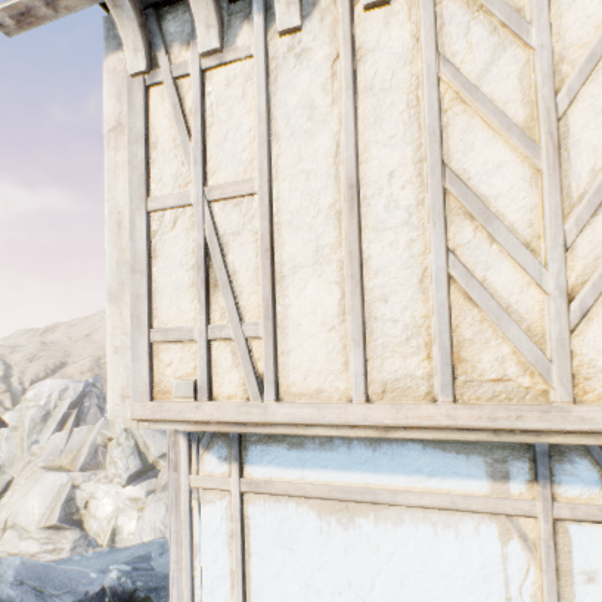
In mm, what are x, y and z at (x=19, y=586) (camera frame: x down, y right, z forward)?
(3980, -3905, 5784)

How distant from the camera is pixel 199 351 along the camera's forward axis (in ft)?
9.74

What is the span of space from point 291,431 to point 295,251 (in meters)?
1.10

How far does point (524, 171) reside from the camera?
268cm

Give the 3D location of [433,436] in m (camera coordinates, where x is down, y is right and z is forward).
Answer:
(0.75, 0.70, 2.67)

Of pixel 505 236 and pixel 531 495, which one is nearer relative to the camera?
pixel 505 236

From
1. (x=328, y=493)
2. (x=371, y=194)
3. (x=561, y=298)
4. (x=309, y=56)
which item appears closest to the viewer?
(x=561, y=298)

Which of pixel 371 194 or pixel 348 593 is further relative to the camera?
pixel 348 593

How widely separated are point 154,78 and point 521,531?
149 inches

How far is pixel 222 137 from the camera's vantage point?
124 inches

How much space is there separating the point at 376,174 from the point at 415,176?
0.68ft

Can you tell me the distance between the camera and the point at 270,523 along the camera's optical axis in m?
3.36

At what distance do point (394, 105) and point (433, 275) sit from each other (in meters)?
1.00

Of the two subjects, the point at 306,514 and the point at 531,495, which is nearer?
the point at 531,495

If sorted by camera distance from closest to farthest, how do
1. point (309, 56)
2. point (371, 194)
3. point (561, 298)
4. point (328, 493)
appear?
point (561, 298)
point (371, 194)
point (309, 56)
point (328, 493)

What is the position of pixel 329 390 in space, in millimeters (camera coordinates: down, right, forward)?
(532, 152, 2779)

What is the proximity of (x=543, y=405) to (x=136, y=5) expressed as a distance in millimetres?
3458

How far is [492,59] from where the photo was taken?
9.13 ft

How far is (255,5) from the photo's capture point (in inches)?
124

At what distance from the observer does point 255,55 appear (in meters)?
3.10

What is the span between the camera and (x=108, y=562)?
8931 mm

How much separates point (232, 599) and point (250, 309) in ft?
7.37

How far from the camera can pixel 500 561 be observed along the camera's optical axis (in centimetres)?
300
